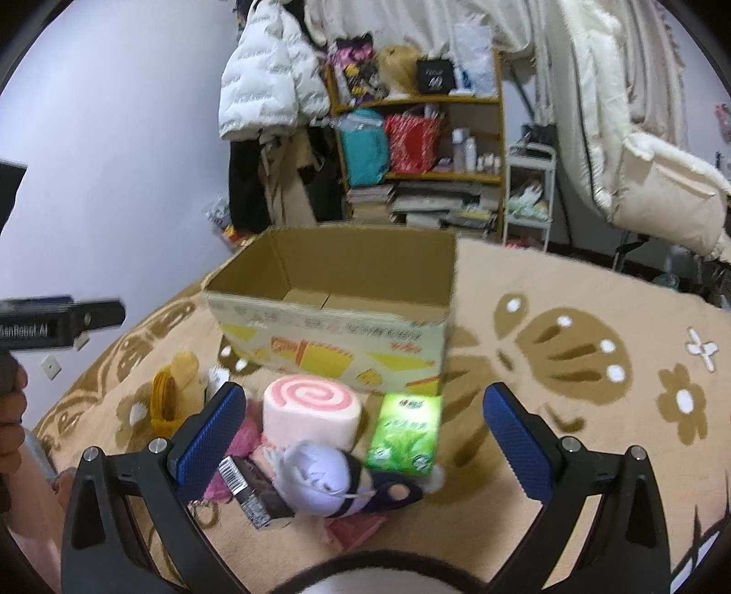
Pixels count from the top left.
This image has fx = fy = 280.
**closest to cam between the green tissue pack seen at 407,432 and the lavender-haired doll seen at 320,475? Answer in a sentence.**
The nearer to the camera, of the green tissue pack seen at 407,432 and the lavender-haired doll seen at 320,475, is the lavender-haired doll.

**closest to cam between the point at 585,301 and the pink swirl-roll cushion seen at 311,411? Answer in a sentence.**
The nearer to the camera, of the point at 585,301 and the pink swirl-roll cushion seen at 311,411, is the pink swirl-roll cushion seen at 311,411.

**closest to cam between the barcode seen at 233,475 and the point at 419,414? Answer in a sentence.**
The nearer to the camera, of the barcode seen at 233,475 and the point at 419,414, is the barcode seen at 233,475.

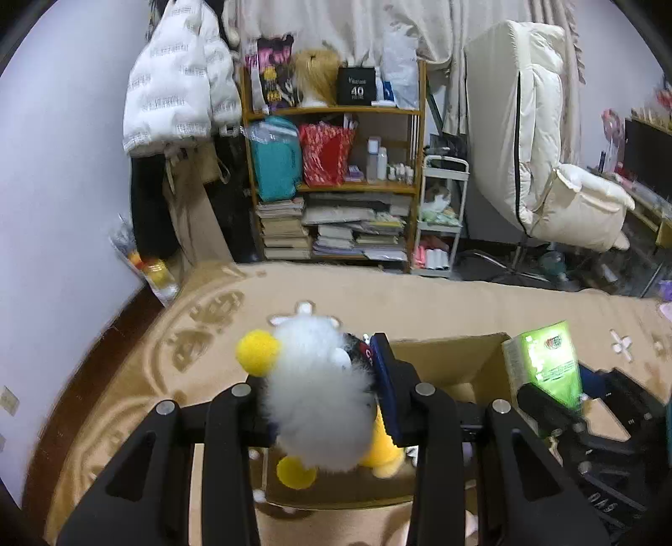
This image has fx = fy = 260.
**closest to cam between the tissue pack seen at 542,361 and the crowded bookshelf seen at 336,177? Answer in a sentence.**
The nearer to the camera, of the tissue pack seen at 542,361 and the crowded bookshelf seen at 336,177, is the tissue pack.

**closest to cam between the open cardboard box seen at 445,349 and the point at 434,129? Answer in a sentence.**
The nearer to the camera, of the open cardboard box seen at 445,349 and the point at 434,129, is the open cardboard box seen at 445,349.

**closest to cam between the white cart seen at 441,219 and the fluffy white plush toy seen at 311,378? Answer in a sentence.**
The nearer to the camera, of the white cart seen at 441,219 and the fluffy white plush toy seen at 311,378, is the fluffy white plush toy.

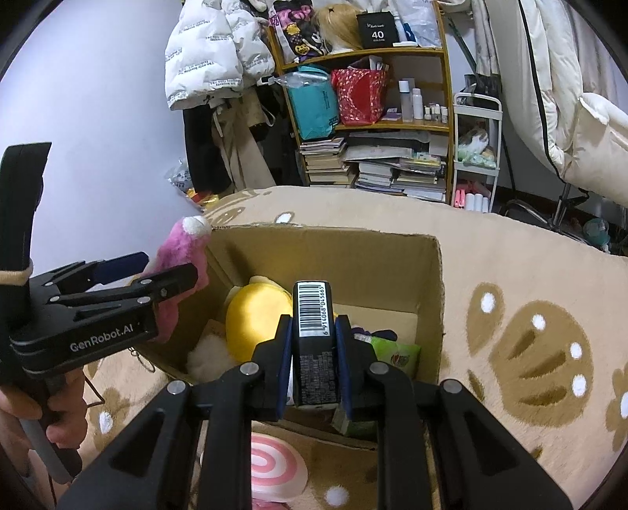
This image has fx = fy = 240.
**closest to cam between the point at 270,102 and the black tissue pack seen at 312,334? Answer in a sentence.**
The nearer to the camera, of the point at 270,102 and the black tissue pack seen at 312,334, is the black tissue pack seen at 312,334.

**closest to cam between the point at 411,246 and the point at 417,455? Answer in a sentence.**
The nearer to the camera, of the point at 411,246 and the point at 417,455, is the point at 417,455.

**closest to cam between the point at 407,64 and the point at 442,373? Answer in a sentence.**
The nearer to the camera, of the point at 407,64 and the point at 442,373, is the point at 442,373.

